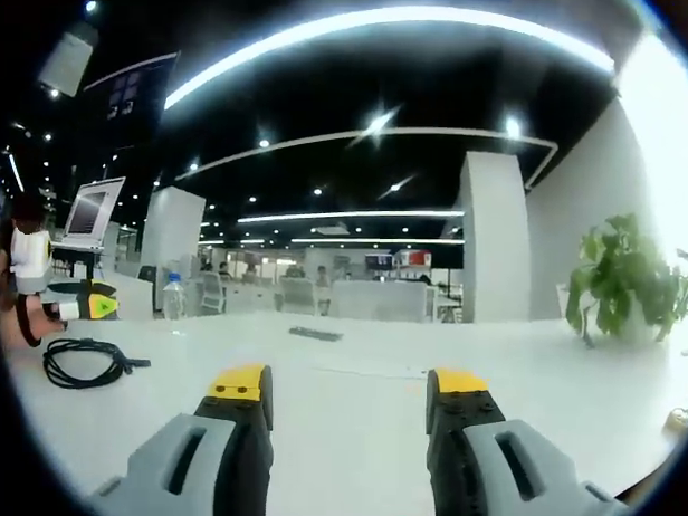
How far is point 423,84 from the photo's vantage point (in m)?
1.809

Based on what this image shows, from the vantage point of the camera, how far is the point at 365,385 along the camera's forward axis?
313mm

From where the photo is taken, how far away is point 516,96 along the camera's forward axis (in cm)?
151.6

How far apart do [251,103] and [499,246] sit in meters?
3.366

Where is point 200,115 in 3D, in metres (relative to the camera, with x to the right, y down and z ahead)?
(-1.977, -1.907, 2.327)

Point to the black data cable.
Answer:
(84,361)

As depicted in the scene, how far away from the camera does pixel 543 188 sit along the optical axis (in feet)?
8.260

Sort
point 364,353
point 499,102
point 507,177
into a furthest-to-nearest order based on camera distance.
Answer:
point 507,177, point 499,102, point 364,353

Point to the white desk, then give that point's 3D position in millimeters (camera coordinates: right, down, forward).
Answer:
(354, 407), at (11, 181, 245)

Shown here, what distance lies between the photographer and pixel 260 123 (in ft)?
8.685

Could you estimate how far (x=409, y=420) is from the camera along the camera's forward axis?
20.8 centimetres

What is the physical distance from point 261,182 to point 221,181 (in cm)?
90.2

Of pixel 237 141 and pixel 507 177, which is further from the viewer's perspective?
pixel 237 141

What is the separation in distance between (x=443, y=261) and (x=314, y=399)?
140.11 inches

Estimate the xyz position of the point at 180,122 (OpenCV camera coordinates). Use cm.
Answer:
(-237.9, -191.8, 235.2)

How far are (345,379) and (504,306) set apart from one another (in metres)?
2.522

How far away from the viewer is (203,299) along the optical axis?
298.2cm

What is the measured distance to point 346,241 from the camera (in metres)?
5.182

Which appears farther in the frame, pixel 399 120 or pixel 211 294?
pixel 211 294
